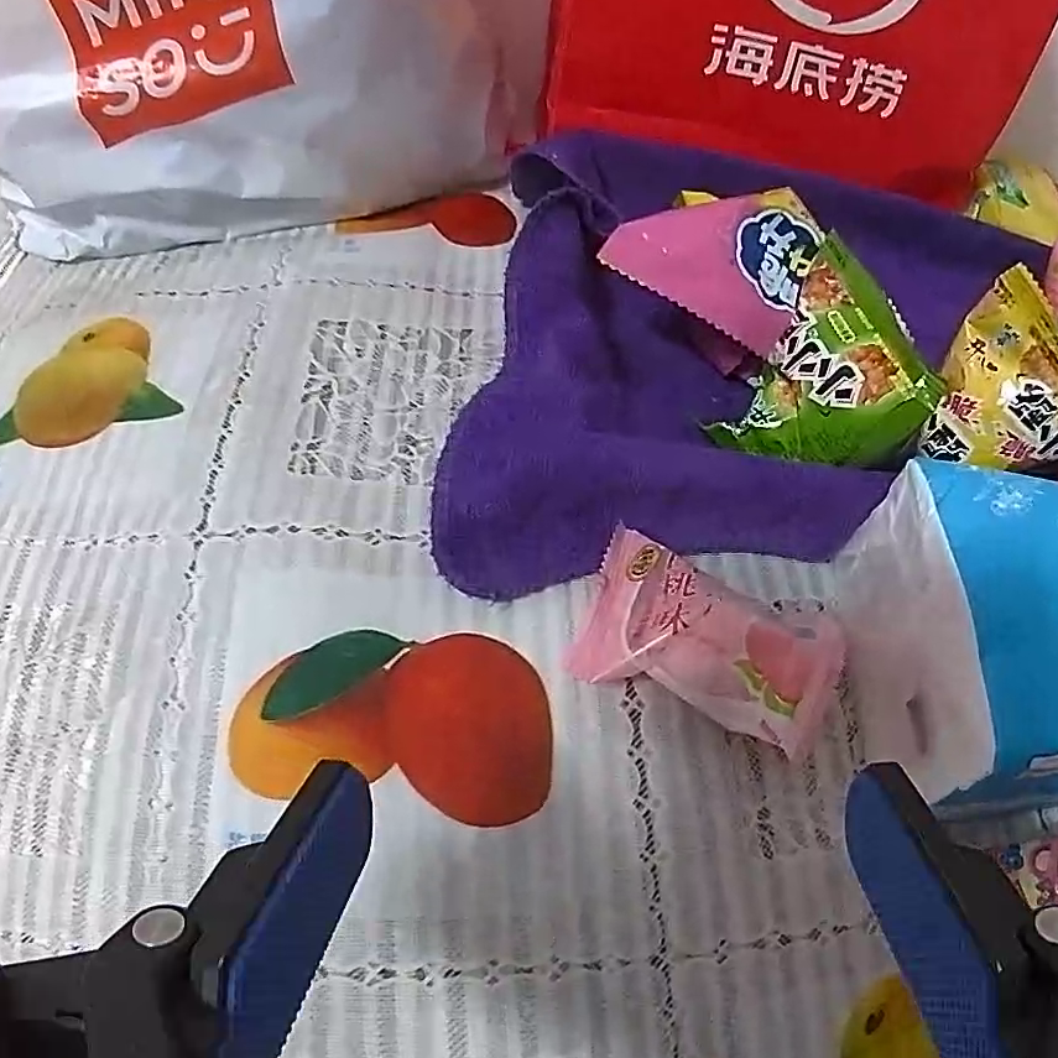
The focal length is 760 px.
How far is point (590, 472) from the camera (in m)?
0.19
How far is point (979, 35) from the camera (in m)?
0.26
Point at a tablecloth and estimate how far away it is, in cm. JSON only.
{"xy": [129, 580], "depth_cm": 18.8}
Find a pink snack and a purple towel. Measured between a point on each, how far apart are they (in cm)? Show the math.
Pink snack: at (710, 655), depth ≈ 18.5 cm
Purple towel: at (574, 407), depth ≈ 20.0 cm
Difference in the image plane ≈ 7.3 cm
Depth difference = 20.0 − 18.5 = 1.5 cm
Straight-line distance = √(difference in the image plane² + depth difference²) = √(7.3² + 1.5²) = 7.5 cm
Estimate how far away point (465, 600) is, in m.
0.20
